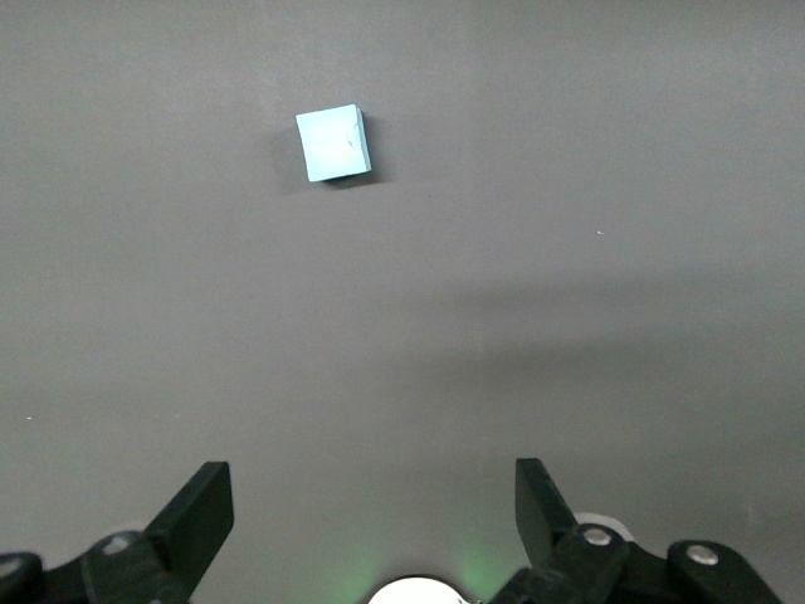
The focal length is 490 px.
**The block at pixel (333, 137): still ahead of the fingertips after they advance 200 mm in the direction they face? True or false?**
true

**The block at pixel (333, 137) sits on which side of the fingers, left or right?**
left

